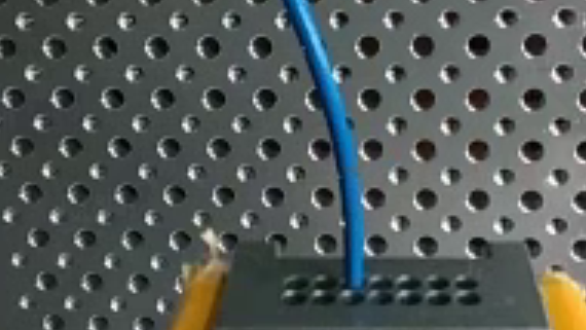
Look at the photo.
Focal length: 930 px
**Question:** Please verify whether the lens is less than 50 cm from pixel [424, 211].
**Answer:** Yes

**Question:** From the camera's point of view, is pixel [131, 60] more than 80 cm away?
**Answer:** No

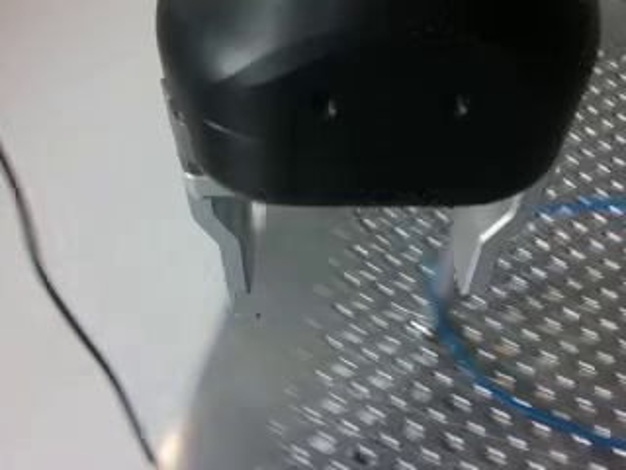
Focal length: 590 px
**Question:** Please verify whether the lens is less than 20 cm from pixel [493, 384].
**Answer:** No

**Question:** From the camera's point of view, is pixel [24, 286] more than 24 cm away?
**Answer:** Yes

